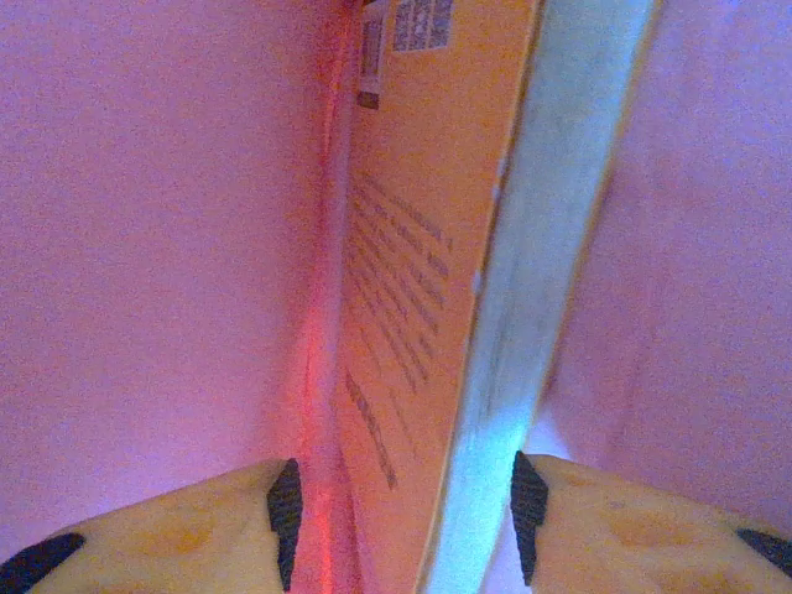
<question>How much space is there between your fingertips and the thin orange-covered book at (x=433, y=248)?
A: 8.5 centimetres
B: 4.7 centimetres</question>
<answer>B: 4.7 centimetres</answer>
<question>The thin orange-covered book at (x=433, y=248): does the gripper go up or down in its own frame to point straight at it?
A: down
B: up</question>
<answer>B: up</answer>
